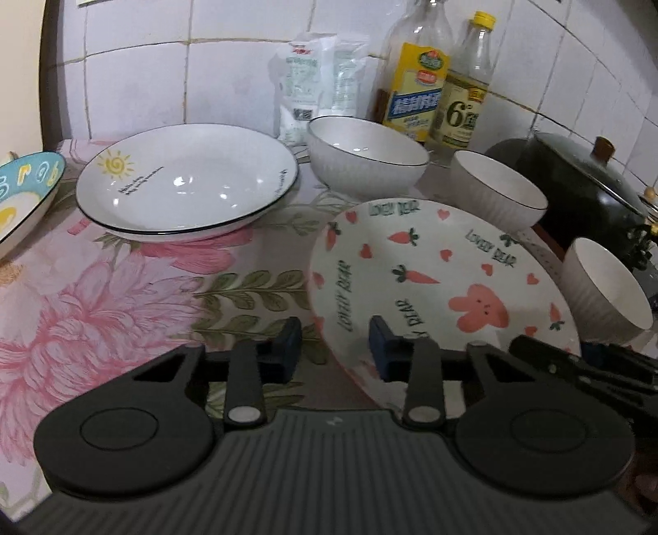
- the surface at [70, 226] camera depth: 0.195 metres
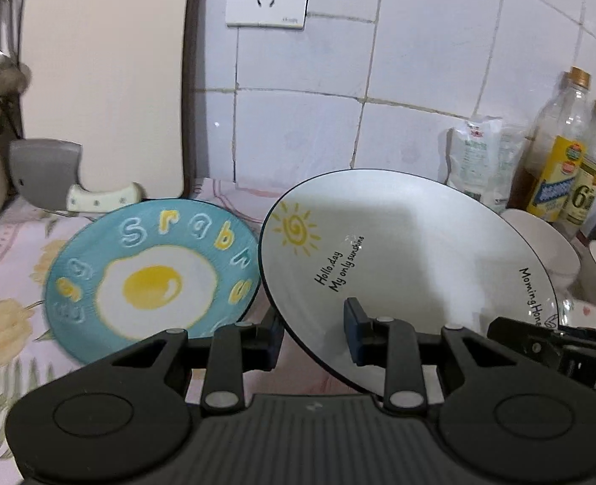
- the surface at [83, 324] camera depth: 0.210 metres
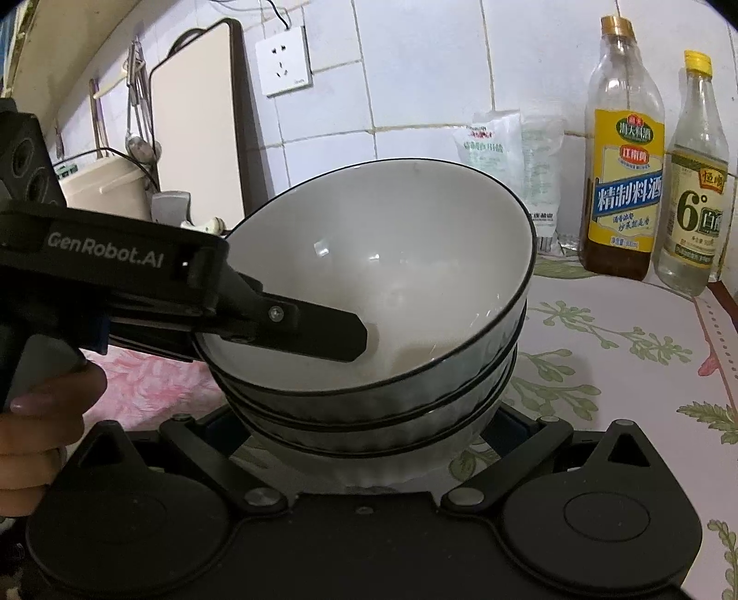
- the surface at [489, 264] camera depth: 0.118 metres
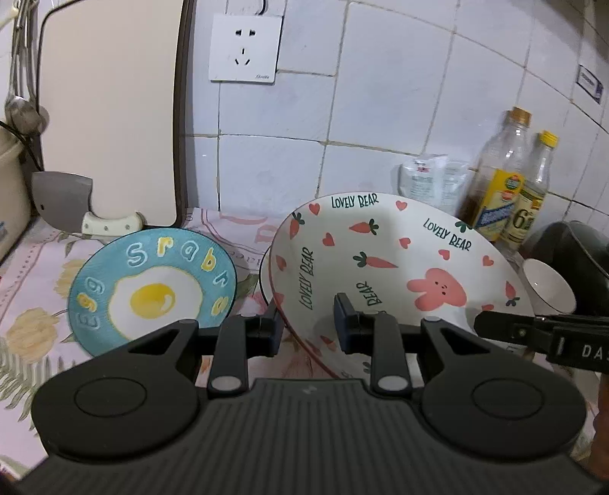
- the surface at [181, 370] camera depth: 0.070 metres
